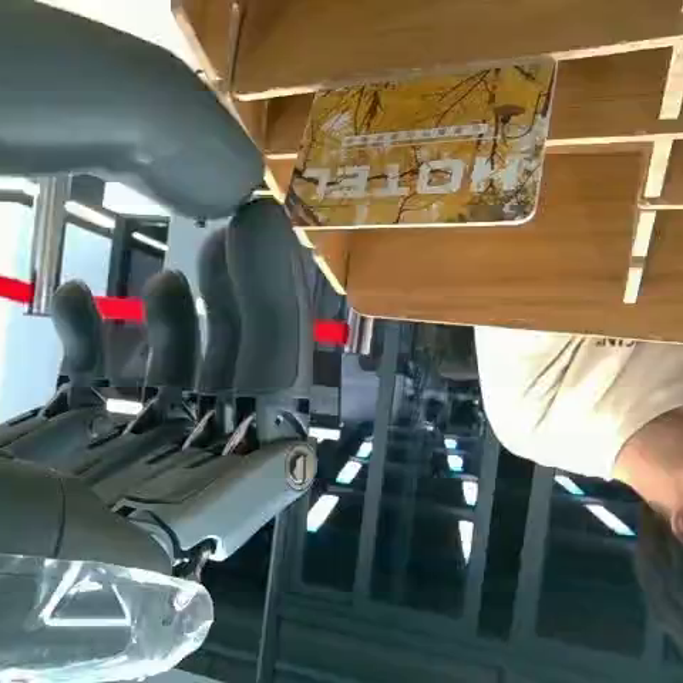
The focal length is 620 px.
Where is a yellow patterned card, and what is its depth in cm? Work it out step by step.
Location: (424, 145)
Endpoints: (304, 145), (544, 142)
Span in pixels = √((544 - 304)² + (145 - 142)²) = 240 px
Physical span ≈ 5.2 cm
Distance from the camera = focal length · physical span / span in pixels = 620 · 5.2 / 240 = 13.4 cm
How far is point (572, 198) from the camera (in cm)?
20.4
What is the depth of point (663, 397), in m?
0.708
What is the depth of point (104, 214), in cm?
365.1
